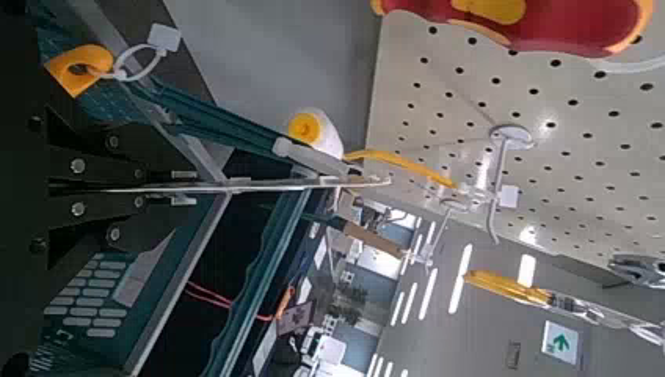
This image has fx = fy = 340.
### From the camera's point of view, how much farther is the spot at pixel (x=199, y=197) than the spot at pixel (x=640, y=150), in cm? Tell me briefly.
About 8.5 centimetres further away.

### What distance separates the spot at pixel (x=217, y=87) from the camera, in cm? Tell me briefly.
Somewhere near 47.3 centimetres.

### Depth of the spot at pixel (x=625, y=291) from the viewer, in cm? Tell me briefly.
Looks like 241.7 centimetres.

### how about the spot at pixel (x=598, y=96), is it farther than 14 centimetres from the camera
yes

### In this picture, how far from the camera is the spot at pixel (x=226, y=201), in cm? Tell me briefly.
Somewhere near 35.0 centimetres.

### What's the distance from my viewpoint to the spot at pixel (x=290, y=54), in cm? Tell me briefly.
About 35.1 centimetres.

